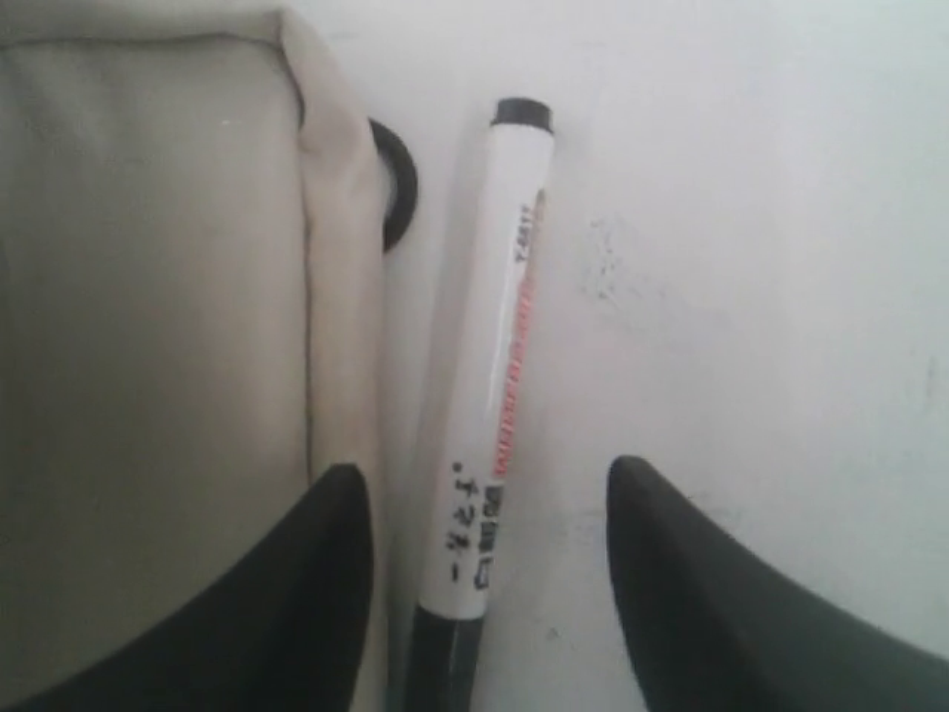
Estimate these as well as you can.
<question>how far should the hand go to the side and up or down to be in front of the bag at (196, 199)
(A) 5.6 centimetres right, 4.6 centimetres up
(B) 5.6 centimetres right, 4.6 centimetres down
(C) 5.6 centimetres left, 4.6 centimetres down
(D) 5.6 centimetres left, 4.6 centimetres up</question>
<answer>(D)</answer>
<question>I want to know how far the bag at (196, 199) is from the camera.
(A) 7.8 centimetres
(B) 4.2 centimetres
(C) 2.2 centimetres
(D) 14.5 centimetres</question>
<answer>(D)</answer>
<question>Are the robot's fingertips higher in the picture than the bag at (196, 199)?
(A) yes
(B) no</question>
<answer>(B)</answer>
